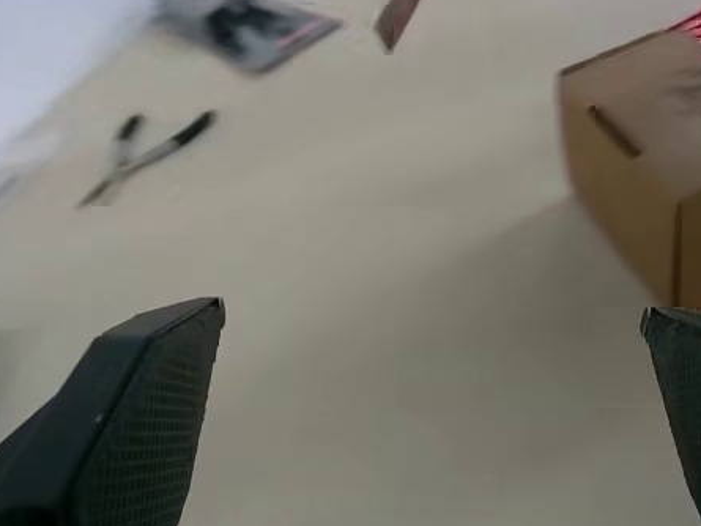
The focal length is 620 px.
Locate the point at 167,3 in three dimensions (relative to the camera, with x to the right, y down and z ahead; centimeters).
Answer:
(-19.9, -28.5, 70.2)

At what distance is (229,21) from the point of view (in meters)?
0.631

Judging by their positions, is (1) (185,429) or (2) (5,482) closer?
(2) (5,482)

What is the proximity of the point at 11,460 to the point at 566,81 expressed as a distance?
26.2cm

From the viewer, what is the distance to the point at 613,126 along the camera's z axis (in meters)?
0.232

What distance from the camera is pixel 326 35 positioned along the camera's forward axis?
1.909 feet

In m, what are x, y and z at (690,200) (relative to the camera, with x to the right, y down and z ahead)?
(0.109, -0.020, 0.192)

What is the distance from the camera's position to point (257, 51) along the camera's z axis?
1.839 ft

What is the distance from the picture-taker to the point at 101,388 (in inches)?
2.66

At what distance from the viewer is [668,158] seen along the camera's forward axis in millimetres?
207

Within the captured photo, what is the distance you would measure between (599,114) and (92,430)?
0.230 m

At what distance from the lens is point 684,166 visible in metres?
0.201

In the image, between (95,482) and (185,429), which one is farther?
(185,429)

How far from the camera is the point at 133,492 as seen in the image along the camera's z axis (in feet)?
0.225

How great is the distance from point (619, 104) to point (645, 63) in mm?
29

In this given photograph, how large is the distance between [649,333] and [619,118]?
0.155 metres

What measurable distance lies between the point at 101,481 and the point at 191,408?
25 mm

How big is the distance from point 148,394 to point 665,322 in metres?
0.077

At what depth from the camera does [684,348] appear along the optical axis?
0.087 metres

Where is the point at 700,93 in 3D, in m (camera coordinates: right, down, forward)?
(0.131, -0.064, 0.224)
